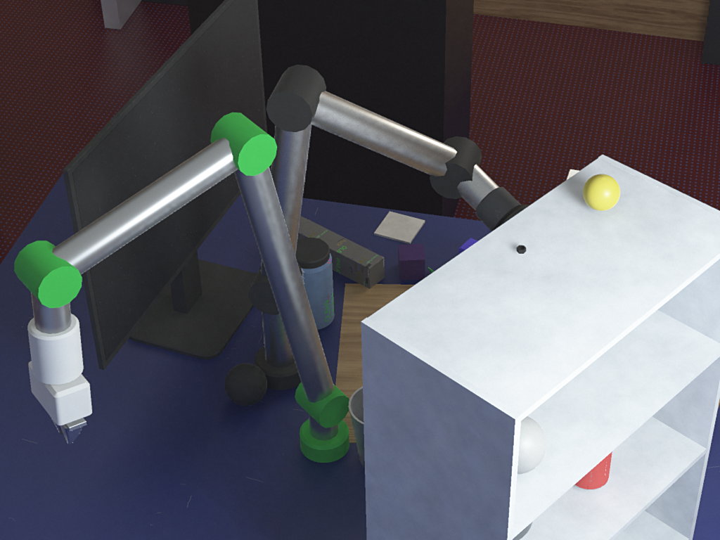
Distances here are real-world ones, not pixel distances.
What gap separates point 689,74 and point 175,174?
3057 mm

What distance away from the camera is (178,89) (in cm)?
213.7

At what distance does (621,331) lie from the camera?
151.8 cm

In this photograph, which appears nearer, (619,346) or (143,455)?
(619,346)

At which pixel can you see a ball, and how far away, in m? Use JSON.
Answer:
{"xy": [245, 384], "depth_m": 2.177}

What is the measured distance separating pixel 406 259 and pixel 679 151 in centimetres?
193.0

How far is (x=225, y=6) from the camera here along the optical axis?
2226 millimetres

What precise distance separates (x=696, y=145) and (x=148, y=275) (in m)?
2.380

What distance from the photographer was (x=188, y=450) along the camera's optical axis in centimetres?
215.0

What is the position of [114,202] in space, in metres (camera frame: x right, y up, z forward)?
(-0.345, 0.095, 2.031)

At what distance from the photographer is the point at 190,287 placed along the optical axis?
93.12 inches

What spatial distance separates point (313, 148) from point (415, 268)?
1.280m

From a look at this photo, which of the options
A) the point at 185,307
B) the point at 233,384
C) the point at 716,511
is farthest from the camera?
the point at 185,307

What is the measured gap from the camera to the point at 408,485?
1630mm

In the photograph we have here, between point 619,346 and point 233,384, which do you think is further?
point 233,384

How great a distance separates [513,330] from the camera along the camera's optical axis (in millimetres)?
1523

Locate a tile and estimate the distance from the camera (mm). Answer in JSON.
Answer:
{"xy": [399, 227], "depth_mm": 2553}

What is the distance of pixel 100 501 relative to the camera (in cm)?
207.5

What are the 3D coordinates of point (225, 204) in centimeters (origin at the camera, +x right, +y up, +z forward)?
(-22.4, 10.9, 239.5)
